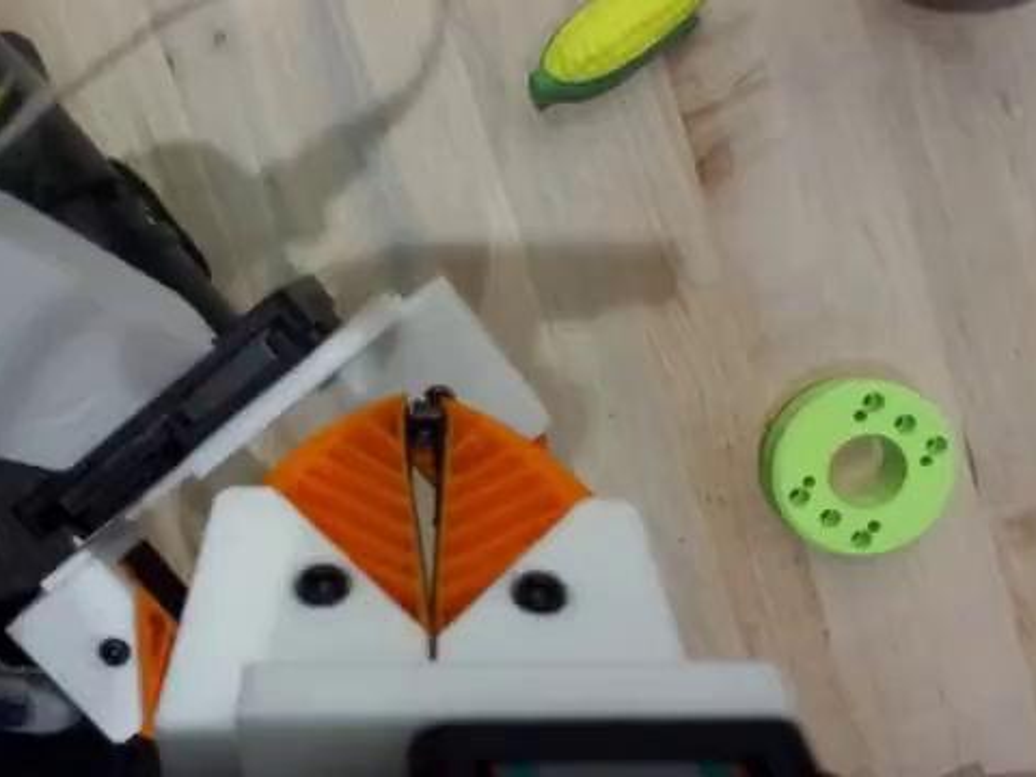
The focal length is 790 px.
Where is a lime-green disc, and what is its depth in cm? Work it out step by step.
Location: (860, 419)
Endpoints: (762, 466), (955, 466)
Apparent size = 955 − 762 = 193 px
Physical size ≈ 9.1 cm
Depth = focal length × physical size / apparent size = 790 × 9.1 / 193 = 37.2 cm
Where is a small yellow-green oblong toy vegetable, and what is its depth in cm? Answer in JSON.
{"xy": [577, 57], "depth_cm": 35.1}
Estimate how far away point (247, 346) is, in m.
0.211
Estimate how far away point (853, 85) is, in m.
0.378
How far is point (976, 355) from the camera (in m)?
0.394
